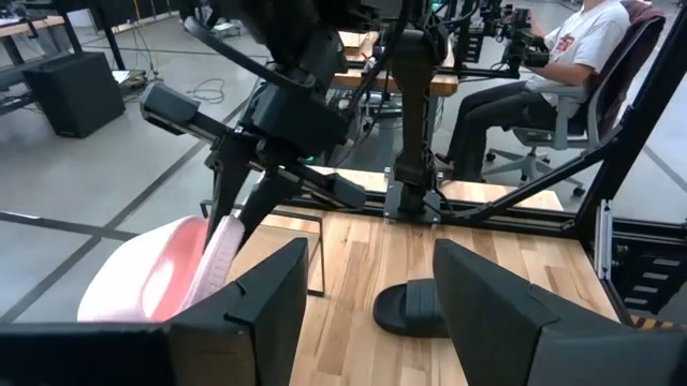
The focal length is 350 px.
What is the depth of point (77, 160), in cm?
270.5
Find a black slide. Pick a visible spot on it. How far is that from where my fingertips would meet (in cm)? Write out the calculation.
Where the fingertips would meet: at (378, 257), depth ≈ 11.0 cm
Black slide: at (409, 316), depth ≈ 56.2 cm
Ahead = object depth − fingertip depth = 56.2 − 11.0 = 45.2 cm
Right of the fingertips ≈ 9.3 cm
Down from the fingertips ≈ 17.7 cm
Total distance = √(ahead² + right² + down²) = √(45.2² + 9.3² + 17.7²) = 49.4 cm
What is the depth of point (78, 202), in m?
2.281
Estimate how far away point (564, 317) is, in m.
0.060
